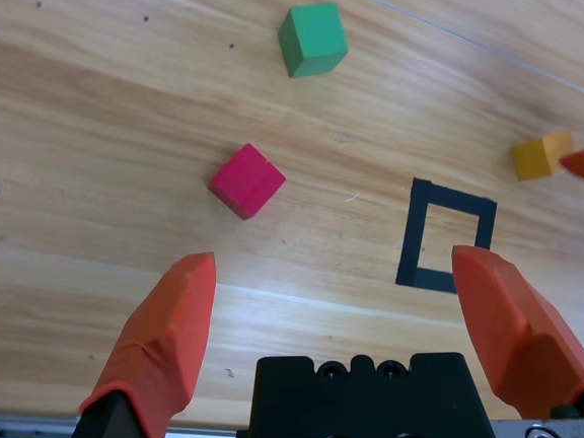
* **camera-nearest of the green block and the yellow cube near (537, 157):** the green block
* **the red cube near (248, 179) range from camera:** 29.2 cm
* **required jaw opening for the yellow cube near (537, 157):** 3.6 cm
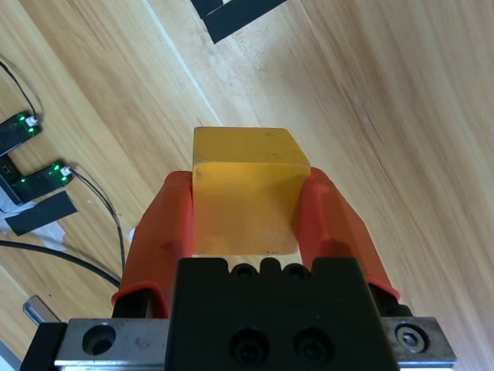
* **the yellow block range from camera:** 12.5 cm
* **required jaw opening for the yellow block:** 3.9 cm
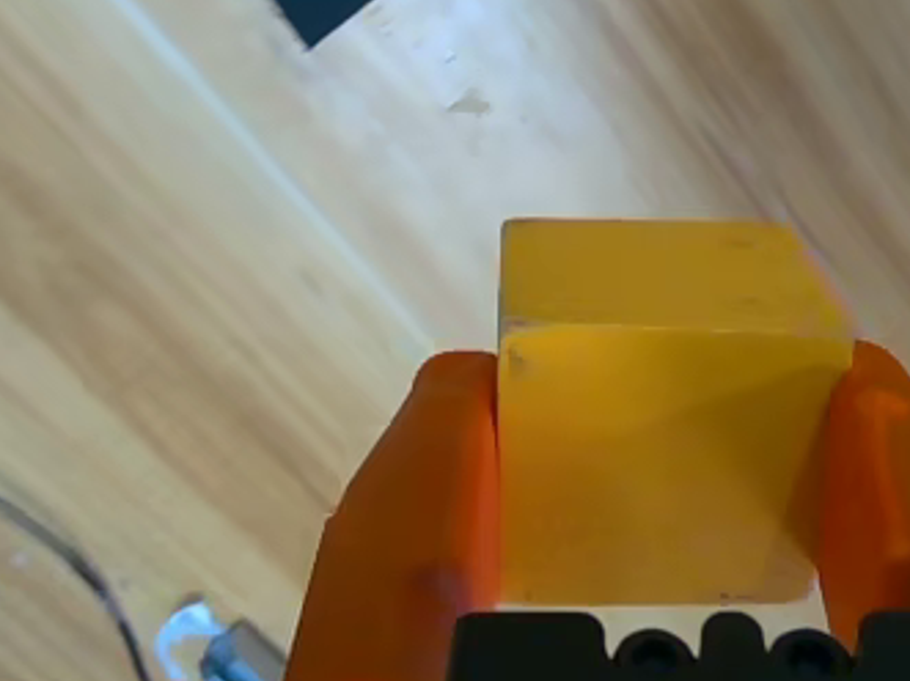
* **the yellow cube range from camera:** 12.5 cm
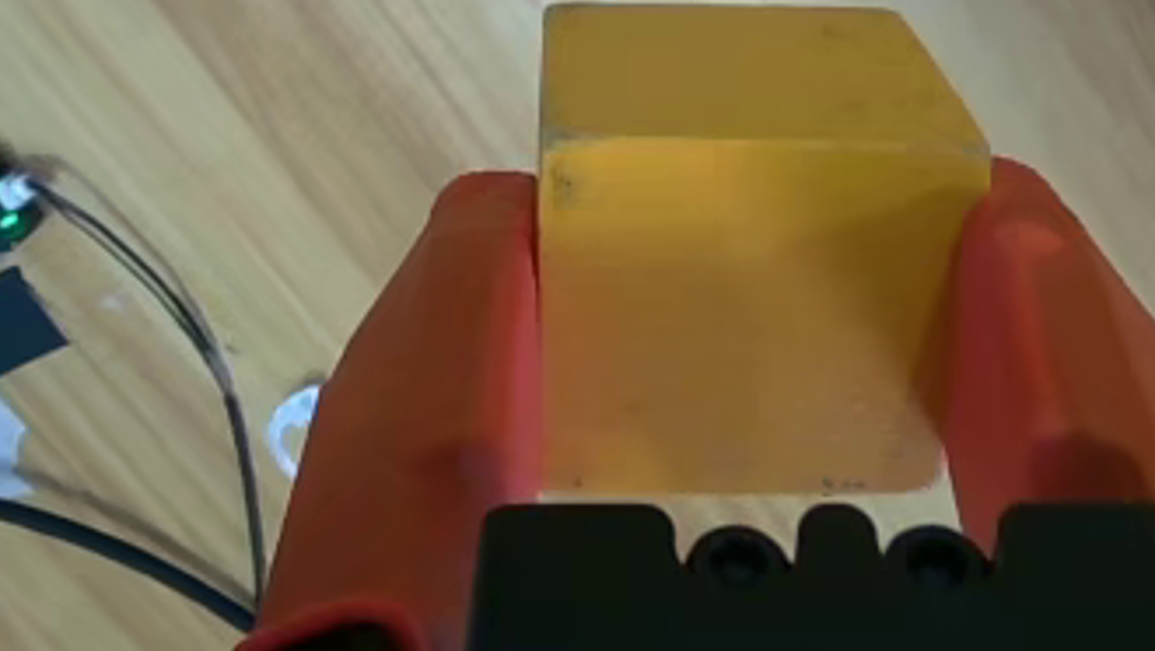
* **the rectangular block near (764, 169) range from camera:** 12.5 cm
